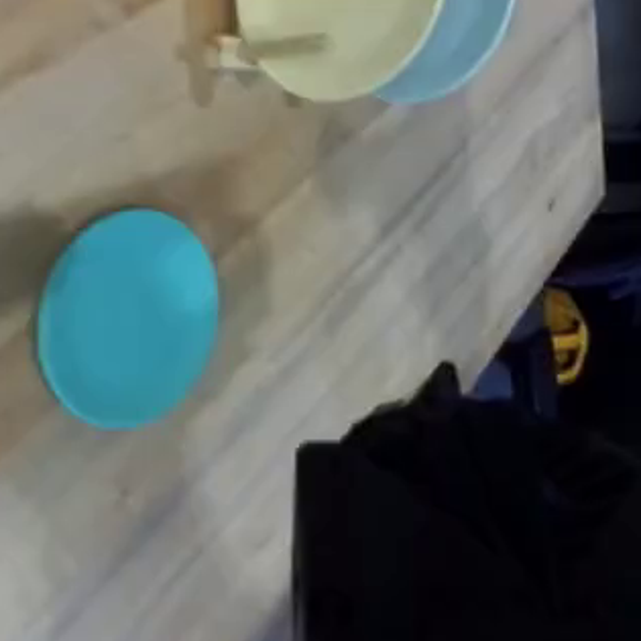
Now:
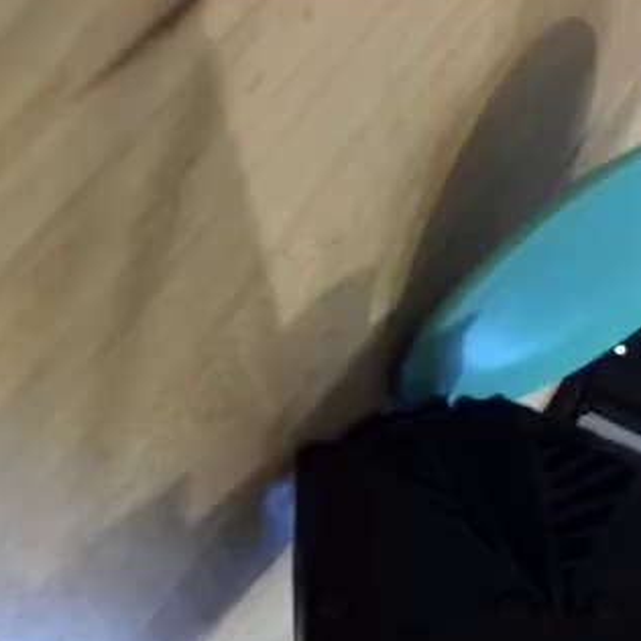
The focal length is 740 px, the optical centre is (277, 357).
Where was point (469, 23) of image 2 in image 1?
[16, 201]
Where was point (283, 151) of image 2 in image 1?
out of view
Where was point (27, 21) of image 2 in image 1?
out of view
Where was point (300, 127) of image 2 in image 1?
out of view
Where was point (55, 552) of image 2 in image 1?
out of view
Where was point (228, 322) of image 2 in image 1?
out of view
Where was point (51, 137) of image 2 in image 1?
out of view
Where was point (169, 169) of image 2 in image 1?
out of view
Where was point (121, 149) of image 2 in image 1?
out of view
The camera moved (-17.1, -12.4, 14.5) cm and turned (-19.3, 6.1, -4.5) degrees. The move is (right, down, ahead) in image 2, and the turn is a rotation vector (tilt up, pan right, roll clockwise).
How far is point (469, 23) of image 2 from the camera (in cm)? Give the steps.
Same point in image 1: (16, 201)
Lens distortion: small
Corrected for the turn = (16, 201) rotated by (19.3, -6.1, 4.5) degrees = (-99, -137)
Shift in x = -99 − 469 = -568 px
Pixels from centre = -99 − 277 = -376 px
Depth = (focal length × move right − pixels from centre × move ahead) ÷ shift = (740 × (-17.1) − (-376) × 14.5) ÷ (-568) = (-12654 − (-5452)) ÷ (-568) = -7202 ÷ (-568) = 12.7 cm
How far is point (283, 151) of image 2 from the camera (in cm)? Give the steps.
Same point in image 1: out of view, so can't triangulate
Depth by eye ≈ 10.0 cm
